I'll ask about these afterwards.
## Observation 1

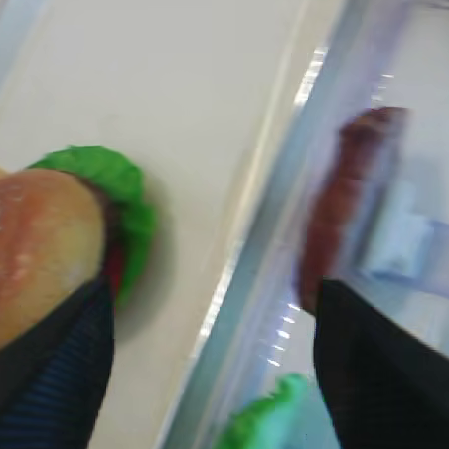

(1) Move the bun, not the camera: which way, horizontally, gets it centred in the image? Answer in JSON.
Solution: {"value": "right"}
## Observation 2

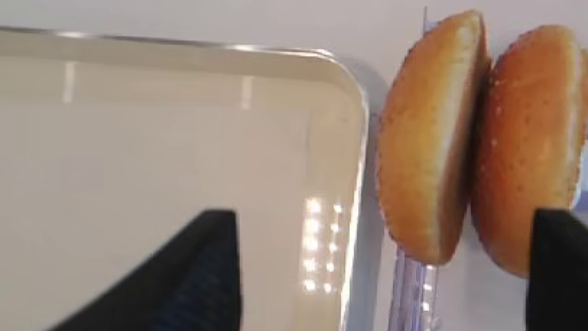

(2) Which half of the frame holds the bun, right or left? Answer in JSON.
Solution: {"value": "right"}
